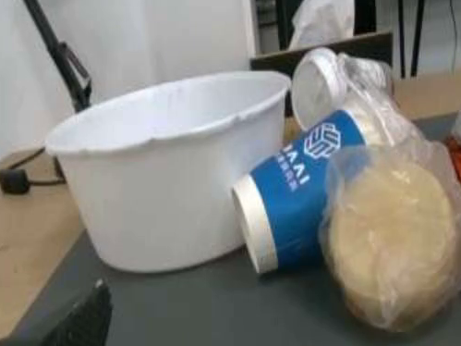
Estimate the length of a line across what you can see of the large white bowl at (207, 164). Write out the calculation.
True size ≈ 17.9 cm
Edges: (76, 204), (282, 143)
Size in pixels = √((282 − 76)² + (204 − 143)²) = 215 px
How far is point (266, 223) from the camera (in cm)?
32.3
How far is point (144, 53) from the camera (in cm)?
81.5
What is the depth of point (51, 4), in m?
0.79
